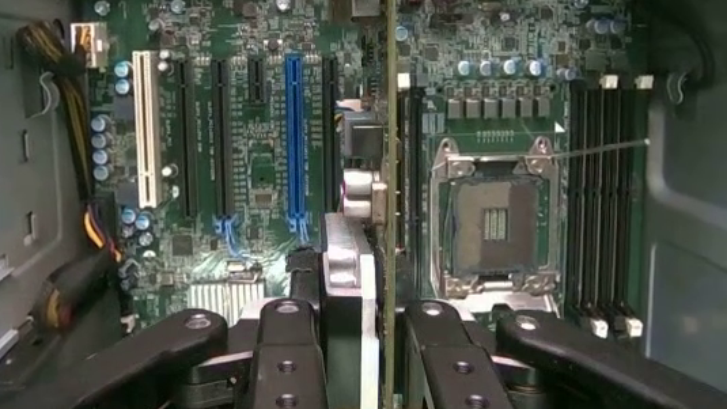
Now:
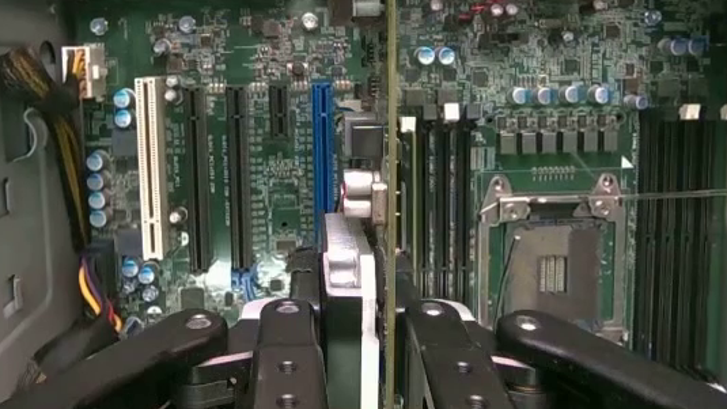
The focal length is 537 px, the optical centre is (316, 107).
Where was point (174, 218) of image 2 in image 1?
[166, 172]
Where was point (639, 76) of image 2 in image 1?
[569, 52]
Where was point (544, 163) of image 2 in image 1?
[487, 128]
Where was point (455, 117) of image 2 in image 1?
[407, 85]
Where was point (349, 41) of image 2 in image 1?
[317, 21]
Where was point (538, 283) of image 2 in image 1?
[483, 232]
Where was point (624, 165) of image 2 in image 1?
[557, 129]
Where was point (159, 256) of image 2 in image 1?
[153, 204]
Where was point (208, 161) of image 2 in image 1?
[196, 123]
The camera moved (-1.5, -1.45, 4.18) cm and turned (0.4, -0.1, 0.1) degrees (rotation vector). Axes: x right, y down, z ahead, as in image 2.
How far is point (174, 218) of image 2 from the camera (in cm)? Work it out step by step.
Match in image 1: (166, 172)
Lens distortion: small
Without the rotation = (166, 172) rotated by (-0.4, 0.1, -0.1) degrees = (167, 176)
Disparity in y = 176 - 218 = -42 px
Pixels from centre = 176 - 107 = 69 px
Depth = (focal length * move down - pixels from centre * move ahead) / disparity = (537 * (-1.45) - 69 * 4.18) / (-42) = (-778.65 - 288.42) / (-42) = -1067.07 / (-42) = 25.4 cm
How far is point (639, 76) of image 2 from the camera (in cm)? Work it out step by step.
Match in image 1: (569, 52)
Lens distortion: small
Without the rotation = (569, 52) rotated by (-0.4, 0.1, -0.1) degrees = (570, 55)
Disparity in x = 570 - 639 = -69 px
Pixels from centre = 570 - 316 = 254 px
Depth = (focal length * move right - pixels from centre * move ahead) / disparity = (537 * (-1.5) - 254 * 4.18) / (-69) = (-805.5 - 1061.72) / (-69) = -1867.22 / (-69) = 27.1 cm
